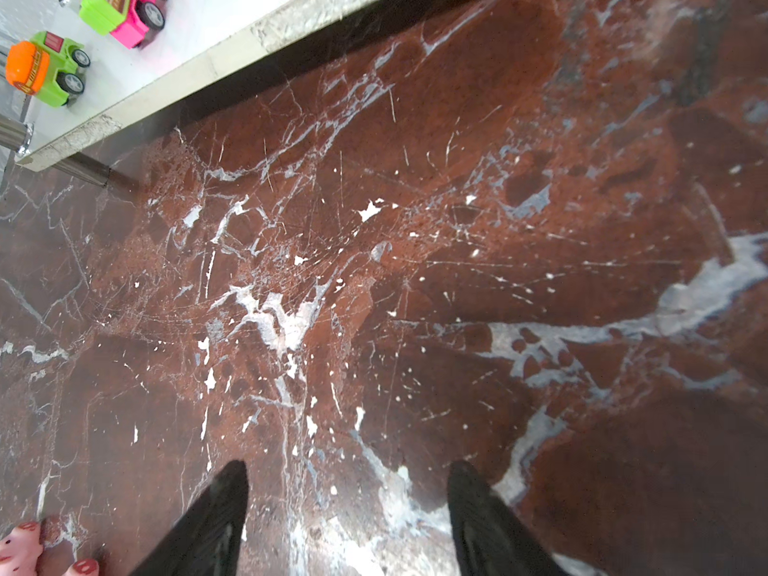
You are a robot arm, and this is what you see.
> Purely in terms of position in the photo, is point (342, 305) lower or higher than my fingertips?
Point (342, 305) is higher in the photo.
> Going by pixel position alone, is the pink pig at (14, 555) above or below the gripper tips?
In the picture, the pink pig at (14, 555) is below the gripper tips.
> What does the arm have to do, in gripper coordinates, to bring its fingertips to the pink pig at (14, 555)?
Shift 0.253 meters left, 0.198 meters down and 0.079 meters forward.
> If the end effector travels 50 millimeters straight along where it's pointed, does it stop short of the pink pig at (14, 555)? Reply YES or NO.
YES
